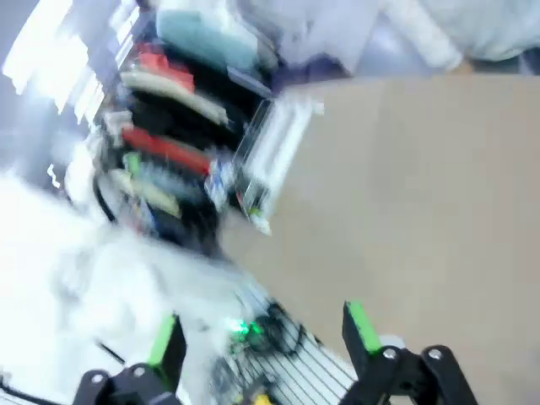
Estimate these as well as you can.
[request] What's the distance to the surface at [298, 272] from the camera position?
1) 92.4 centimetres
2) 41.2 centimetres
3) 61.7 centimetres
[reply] 3
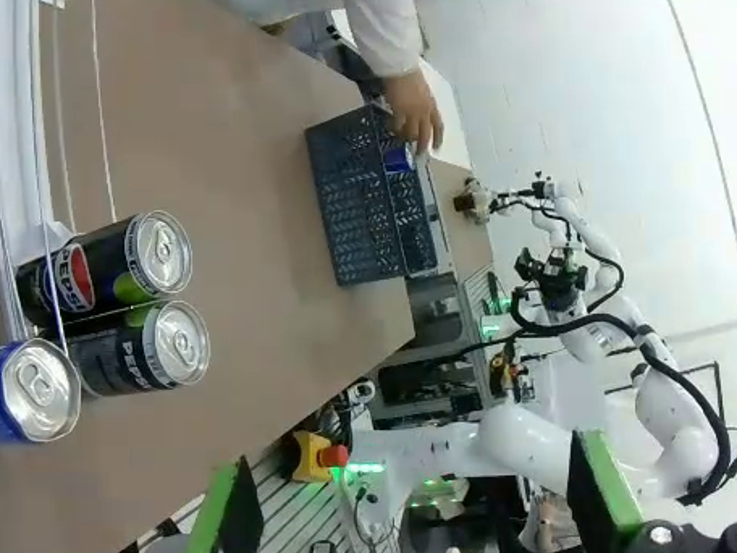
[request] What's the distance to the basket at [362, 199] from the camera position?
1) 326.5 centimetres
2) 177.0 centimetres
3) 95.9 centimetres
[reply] 3
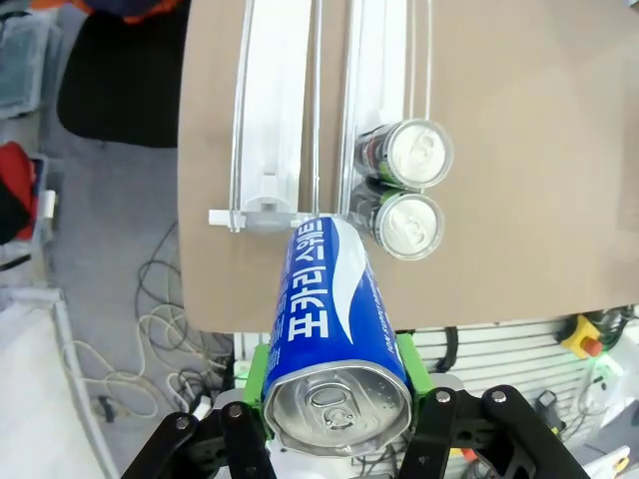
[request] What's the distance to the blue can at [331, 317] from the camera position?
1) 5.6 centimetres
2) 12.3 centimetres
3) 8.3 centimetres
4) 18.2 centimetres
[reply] 2
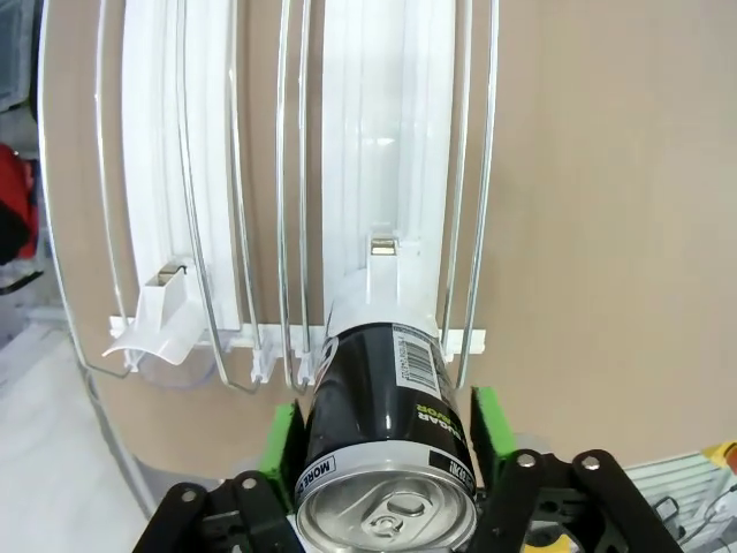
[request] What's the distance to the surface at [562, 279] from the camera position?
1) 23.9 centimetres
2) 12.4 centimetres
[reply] 1
